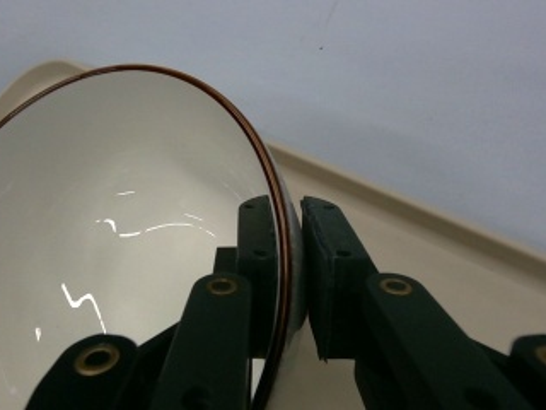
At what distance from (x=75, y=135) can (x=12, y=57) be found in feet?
0.828

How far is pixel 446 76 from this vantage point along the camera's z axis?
7.14 inches

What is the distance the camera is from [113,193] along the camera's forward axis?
125mm

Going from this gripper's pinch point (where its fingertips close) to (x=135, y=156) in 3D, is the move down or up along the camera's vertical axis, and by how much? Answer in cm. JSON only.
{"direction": "up", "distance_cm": 2.1}

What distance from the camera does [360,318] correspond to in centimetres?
7.2

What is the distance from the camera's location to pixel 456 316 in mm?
136

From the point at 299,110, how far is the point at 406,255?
0.090 m

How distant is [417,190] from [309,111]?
0.066m

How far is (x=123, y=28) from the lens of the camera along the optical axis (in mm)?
259

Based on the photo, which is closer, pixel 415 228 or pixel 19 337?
pixel 19 337

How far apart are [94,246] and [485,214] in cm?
15.1

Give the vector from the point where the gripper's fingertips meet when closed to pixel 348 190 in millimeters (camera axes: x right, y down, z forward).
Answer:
(30, -13, 49)

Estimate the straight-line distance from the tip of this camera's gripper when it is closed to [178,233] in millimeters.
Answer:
46

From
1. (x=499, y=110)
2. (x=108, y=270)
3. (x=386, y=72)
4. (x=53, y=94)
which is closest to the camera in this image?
(x=53, y=94)

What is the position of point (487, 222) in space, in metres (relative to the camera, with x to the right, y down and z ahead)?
(0.083, 0.007, 0.148)

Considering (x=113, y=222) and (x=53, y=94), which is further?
(x=113, y=222)

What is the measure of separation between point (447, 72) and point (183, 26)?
16.6 cm

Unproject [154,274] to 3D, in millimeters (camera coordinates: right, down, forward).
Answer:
(-46, 27, 140)

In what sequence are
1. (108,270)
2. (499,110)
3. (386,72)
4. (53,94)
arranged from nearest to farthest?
(53,94), (108,270), (499,110), (386,72)

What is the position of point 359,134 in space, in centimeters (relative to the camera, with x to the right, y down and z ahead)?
(4.1, -3.4, 17.8)

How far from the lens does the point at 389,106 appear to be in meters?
0.181

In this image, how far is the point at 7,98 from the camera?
24.0cm

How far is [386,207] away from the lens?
0.155 metres

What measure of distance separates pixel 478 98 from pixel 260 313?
15.6cm

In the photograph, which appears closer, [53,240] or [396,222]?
[53,240]

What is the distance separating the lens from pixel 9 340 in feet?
0.362

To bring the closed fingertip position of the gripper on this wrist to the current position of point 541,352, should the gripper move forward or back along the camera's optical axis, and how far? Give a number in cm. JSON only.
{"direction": "back", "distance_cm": 5.7}
